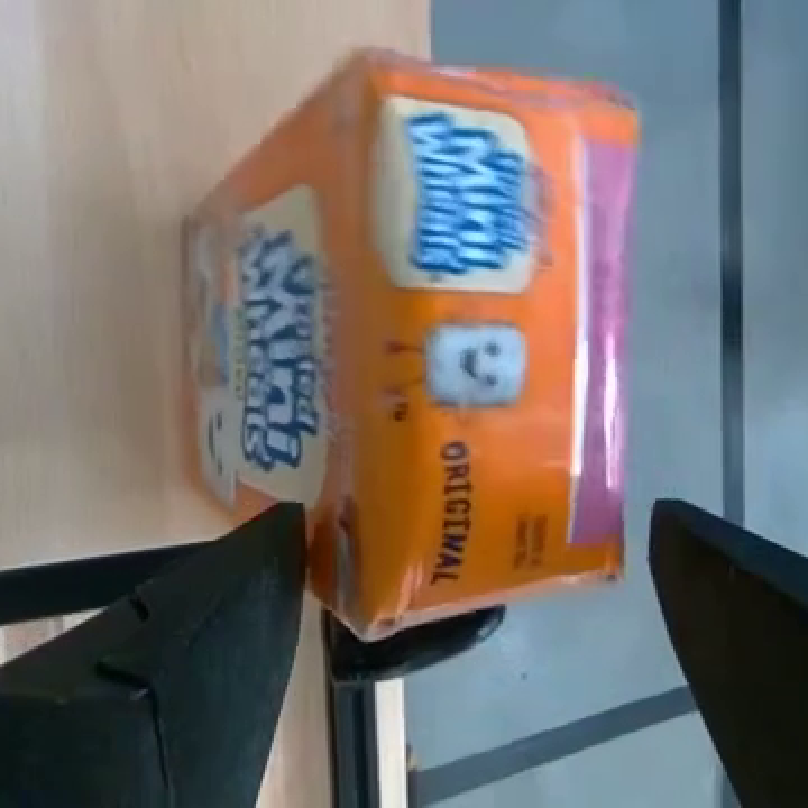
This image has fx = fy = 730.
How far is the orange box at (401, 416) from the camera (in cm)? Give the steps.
True span ≈ 6.9 cm
Edges: (394, 630), (415, 60)
Apparent span = √((415 − 394)² + (630 − 60)²) = 570 px
Depth = focal length × true span ÷ apparent span = 730 × 6.9 ÷ 570 = 8.8 cm
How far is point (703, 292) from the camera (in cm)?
167.1
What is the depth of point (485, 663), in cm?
145.8
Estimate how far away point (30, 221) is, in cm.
17.3
